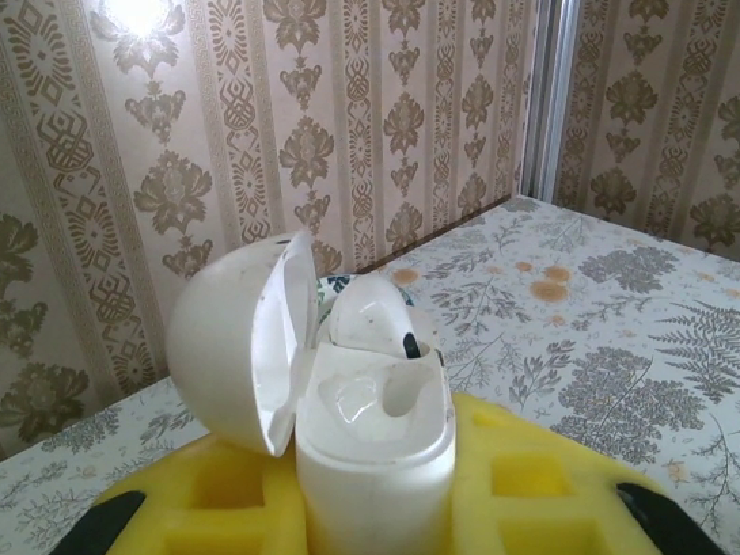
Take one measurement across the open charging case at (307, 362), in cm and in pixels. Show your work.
Actual size: about 4.3 cm
Opposite edges: (218, 261), (443, 514)
Size in pixels = sqrt((443 - 218)^2 + (514 - 261)^2) = 339 px
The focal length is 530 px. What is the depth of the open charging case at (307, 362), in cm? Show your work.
Distance = focal length * actual size / size in pixels = 530 * 4.3 / 339 = 6.7 cm
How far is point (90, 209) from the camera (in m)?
0.405
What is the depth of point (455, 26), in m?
0.627
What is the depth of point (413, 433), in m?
0.063
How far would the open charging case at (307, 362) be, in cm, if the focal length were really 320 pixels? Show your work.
Distance = focal length * actual size / size in pixels = 320 * 4.3 / 339 = 4.1 cm
